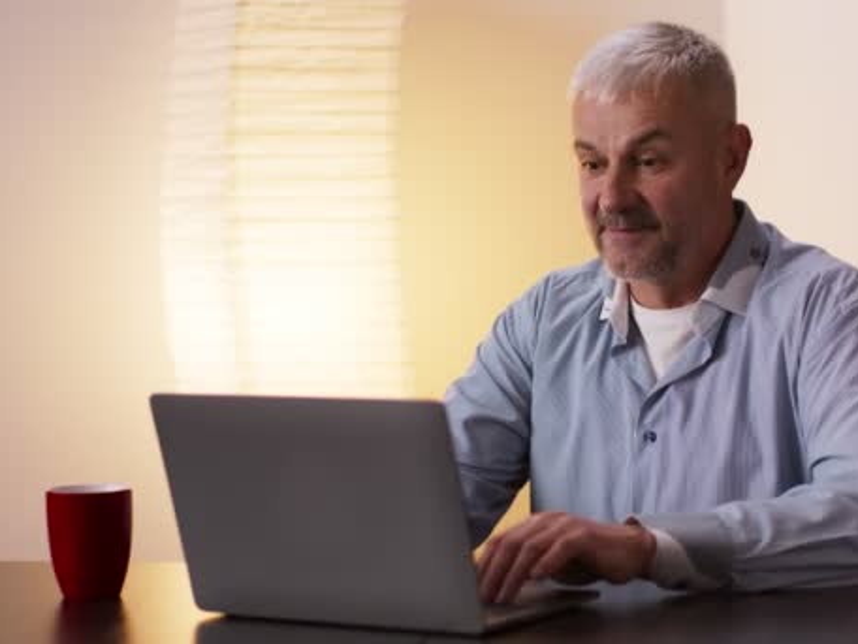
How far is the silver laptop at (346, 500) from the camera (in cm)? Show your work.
Opposite edges: (188, 578), (595, 592)
Real size ≈ 31.5 cm
Apparent size = sqrt((595 - 188)^2 + (592 - 578)^2) = 407 px
Focal length ≈ 1740 px
Distance from the camera = focal length * real size / apparent size = 1740 * 31.5 / 407 = 134.7 cm
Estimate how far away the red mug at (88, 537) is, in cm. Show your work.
Opposite edges: (88, 484), (88, 603)
Real size ≈ 10.7 cm
Apparent size = 603 - 484 = 119 px
Distance from the camera = focal length * real size / apparent size = 1740 * 10.7 / 119 = 156.5 cm
